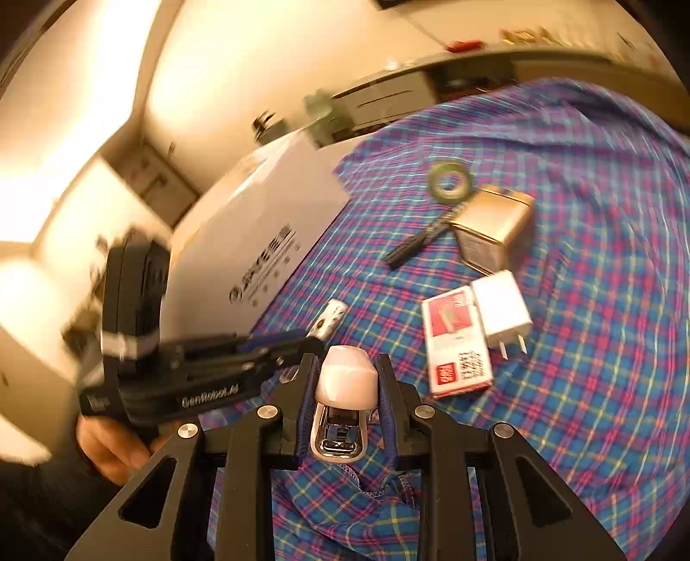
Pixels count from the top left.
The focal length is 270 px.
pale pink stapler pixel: 345,384
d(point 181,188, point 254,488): 615.5 centimeters
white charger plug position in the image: 503,309
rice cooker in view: no
